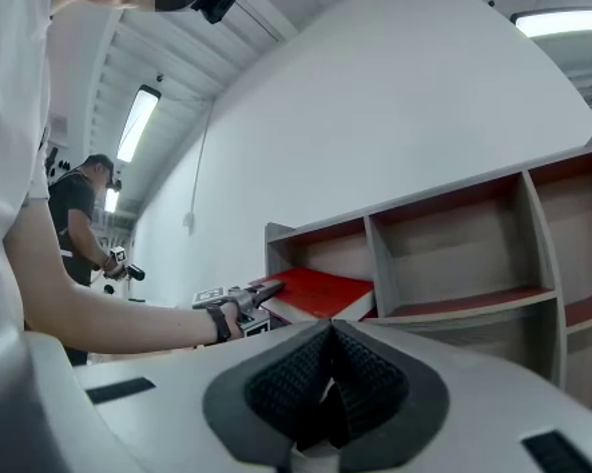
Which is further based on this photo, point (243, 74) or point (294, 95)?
point (243, 74)

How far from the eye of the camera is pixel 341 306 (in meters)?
0.349

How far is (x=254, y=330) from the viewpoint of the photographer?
0.289 meters

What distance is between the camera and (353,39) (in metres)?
0.685

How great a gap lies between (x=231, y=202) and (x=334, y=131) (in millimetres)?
653

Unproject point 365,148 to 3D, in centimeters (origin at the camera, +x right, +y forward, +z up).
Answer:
(21.1, 56.9, 27.5)

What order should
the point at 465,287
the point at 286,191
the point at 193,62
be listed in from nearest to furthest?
the point at 465,287 < the point at 286,191 < the point at 193,62

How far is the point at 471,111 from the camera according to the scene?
1.174ft

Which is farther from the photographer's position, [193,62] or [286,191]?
[193,62]

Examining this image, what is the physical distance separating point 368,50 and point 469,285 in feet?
3.115

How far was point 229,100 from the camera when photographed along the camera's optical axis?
148.8 centimetres

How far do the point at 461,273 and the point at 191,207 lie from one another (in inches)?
65.75

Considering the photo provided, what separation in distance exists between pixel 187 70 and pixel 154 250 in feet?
6.557

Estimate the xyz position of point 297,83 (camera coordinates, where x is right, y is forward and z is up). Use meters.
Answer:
(-0.019, 0.884, 0.781)

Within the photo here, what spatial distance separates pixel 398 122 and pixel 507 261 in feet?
1.579

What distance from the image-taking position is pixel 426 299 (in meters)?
0.390

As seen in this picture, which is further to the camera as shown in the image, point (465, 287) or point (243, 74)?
point (243, 74)

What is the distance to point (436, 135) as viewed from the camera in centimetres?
42.4

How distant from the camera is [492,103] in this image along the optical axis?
1.037 ft

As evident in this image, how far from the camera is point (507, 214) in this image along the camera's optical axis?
0.290 meters

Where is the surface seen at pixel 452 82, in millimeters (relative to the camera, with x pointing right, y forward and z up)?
(449, 393, 467)

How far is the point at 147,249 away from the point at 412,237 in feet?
10.914

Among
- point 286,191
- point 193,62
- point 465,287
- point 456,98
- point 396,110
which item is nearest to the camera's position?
point 465,287
